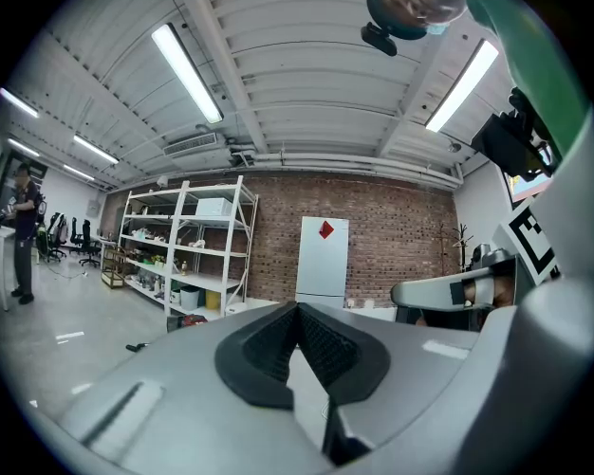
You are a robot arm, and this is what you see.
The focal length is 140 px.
1. Compute the depth of the surface at (279, 271) in camera coordinates. Answer in a sentence.
From where the picture was taken, the surface at (279, 271) is about 6.9 feet away.
2. Estimate depth: the surface at (186, 176). Use a full sentence.
The distance between the camera and the surface at (186, 176) comes out to 8.3 feet.
3. The surface at (309, 257) is how far from the surface at (186, 164)? Answer in a sentence.
A string stretched from the surface at (186, 164) to the surface at (309, 257) would measure 9.4 feet.
4. How long would a straight line from the surface at (279, 271) to the surface at (186, 176) be? Answer in a sentence.
Measured point to point, the surface at (279, 271) and the surface at (186, 176) are 9.5 feet apart.
5. closer to camera: the surface at (418, 273) or the surface at (309, 257)? Answer in a sentence.
In the comparison between the surface at (418, 273) and the surface at (309, 257), the closer to the camera is the surface at (309, 257).
6. So how far away from us is the surface at (306, 162) in this picture? Answer in a sentence.
From the viewpoint of this photo, the surface at (306, 162) is 6.7 feet away.
7. How much distance lies between the surface at (418, 273) and the surface at (203, 133), point to point? Answer in a sentence.
Between the surface at (418, 273) and the surface at (203, 133), the distance is 14.1 feet.
